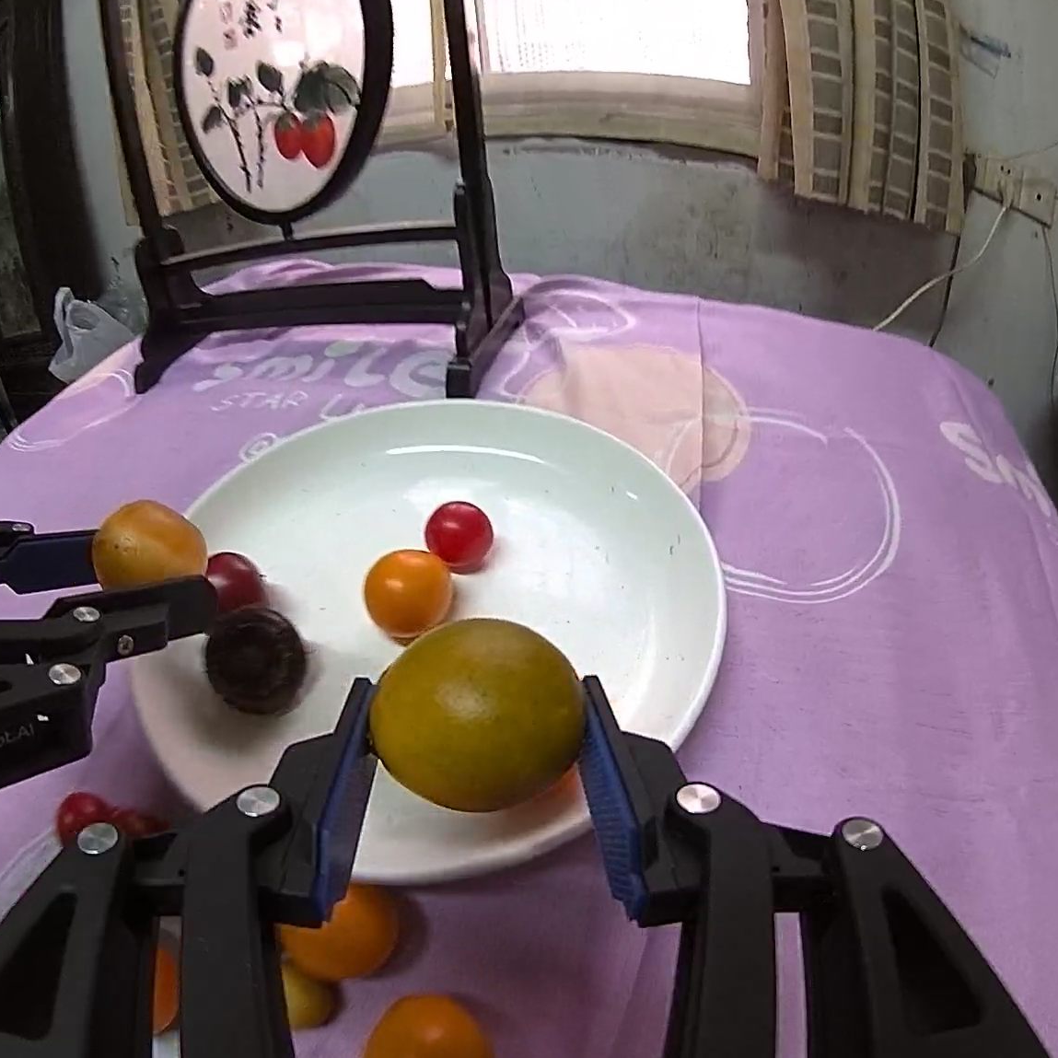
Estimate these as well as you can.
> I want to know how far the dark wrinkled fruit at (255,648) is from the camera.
20.6 cm or so.
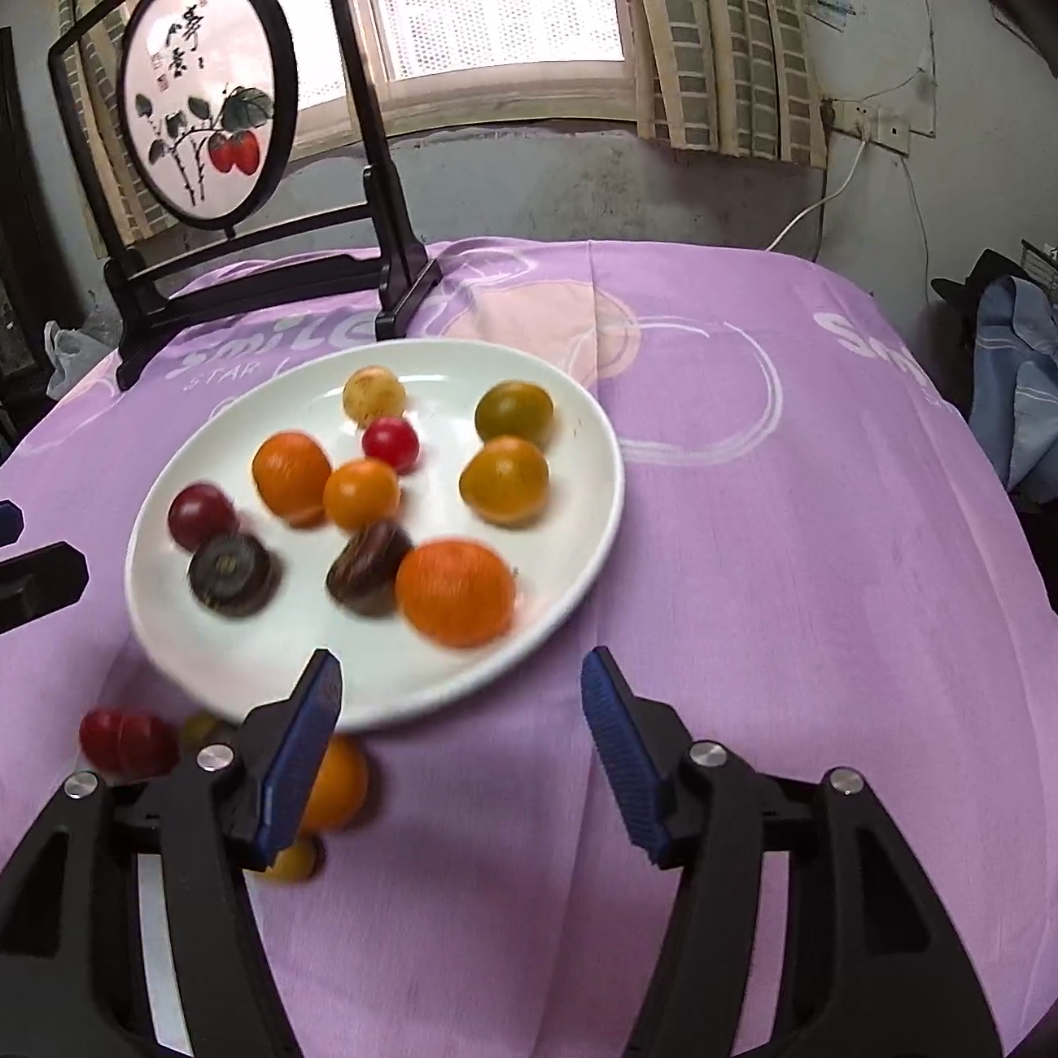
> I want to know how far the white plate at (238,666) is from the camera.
19.7 cm or so.
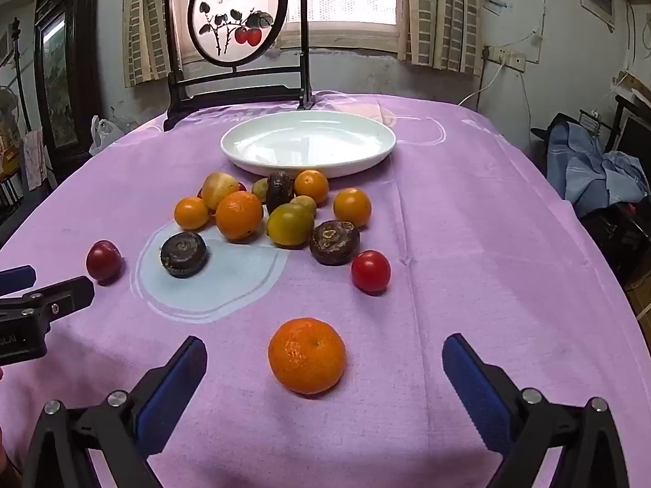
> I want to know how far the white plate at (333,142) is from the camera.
41.6 cm or so.
